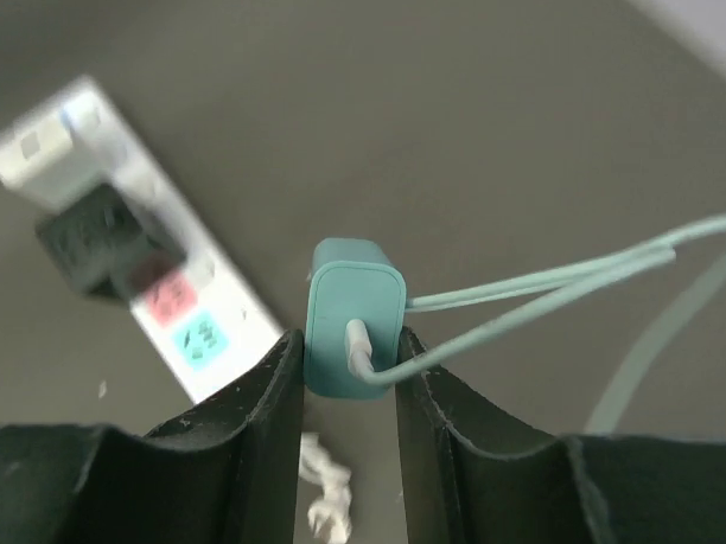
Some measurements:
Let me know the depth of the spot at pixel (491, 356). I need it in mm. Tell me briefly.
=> 377 mm, roughly.
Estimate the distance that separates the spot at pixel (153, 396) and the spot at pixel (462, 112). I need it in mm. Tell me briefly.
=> Approximately 366 mm.
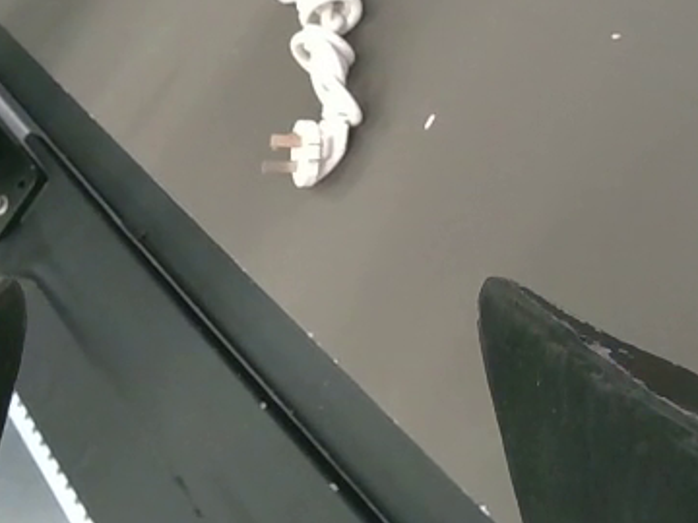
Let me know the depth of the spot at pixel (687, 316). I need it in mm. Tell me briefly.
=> 304 mm, roughly.
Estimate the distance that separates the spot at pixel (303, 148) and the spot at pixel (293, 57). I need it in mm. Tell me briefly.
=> Approximately 73 mm.
